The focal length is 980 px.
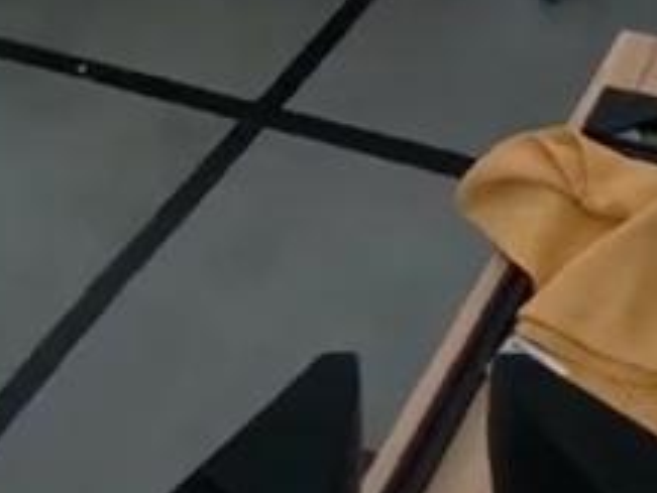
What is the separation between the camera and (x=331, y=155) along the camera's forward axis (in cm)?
223.7

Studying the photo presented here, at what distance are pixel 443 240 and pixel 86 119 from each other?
1027 mm

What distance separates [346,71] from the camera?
245.5 centimetres

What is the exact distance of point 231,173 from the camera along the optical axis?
2251 millimetres

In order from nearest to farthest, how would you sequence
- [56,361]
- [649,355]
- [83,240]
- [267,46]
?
[649,355] → [56,361] → [83,240] → [267,46]

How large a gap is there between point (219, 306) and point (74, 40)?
3.804 ft

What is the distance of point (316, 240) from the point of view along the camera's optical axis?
2.055m

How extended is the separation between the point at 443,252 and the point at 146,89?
99.1cm

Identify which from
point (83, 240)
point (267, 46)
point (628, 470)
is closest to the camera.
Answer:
point (628, 470)

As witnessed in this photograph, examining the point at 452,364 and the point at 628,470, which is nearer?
the point at 628,470

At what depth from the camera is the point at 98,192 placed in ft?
7.479

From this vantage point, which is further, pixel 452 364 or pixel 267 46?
pixel 267 46

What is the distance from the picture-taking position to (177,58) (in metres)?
2.618

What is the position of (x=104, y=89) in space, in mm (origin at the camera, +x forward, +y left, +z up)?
(2564, 581, 410)

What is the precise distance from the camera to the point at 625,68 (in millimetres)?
902

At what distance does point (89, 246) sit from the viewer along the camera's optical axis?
2151 millimetres

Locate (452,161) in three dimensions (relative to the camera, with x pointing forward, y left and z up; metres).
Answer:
(2.150, -0.273, 0.187)

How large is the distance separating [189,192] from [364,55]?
0.606m

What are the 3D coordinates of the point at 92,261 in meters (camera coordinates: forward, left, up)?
(2.118, 0.505, -0.032)

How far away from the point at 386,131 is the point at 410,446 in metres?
1.650

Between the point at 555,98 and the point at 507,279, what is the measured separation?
1.603 meters

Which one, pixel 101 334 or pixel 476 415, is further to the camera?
pixel 101 334

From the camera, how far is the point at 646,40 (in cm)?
92.7
